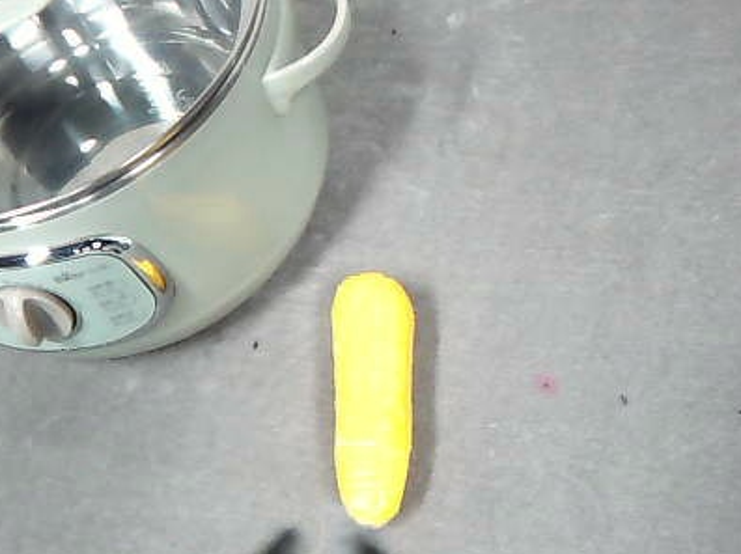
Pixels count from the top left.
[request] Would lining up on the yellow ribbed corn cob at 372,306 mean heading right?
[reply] Yep
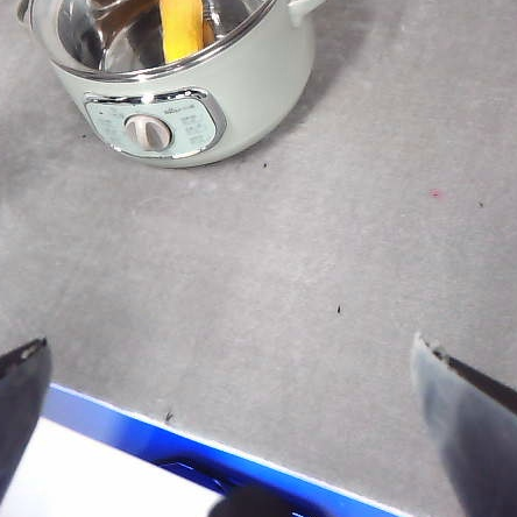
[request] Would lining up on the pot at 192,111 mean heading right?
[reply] Nope
